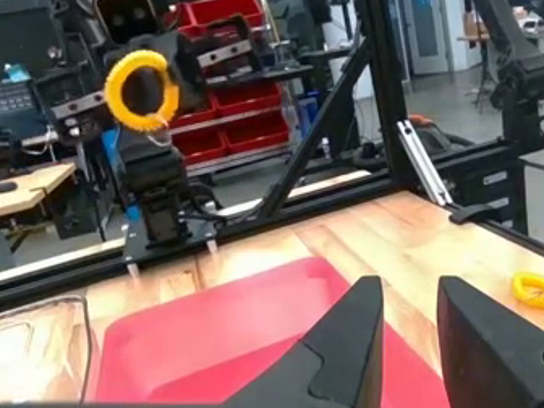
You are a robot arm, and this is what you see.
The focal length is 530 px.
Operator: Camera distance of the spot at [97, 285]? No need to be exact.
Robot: about 75 centimetres
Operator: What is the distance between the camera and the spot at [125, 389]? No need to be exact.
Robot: about 42 centimetres
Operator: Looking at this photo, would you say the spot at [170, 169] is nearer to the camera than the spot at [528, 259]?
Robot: nope
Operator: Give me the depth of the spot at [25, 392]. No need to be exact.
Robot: about 53 centimetres
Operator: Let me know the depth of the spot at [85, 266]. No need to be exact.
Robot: about 80 centimetres
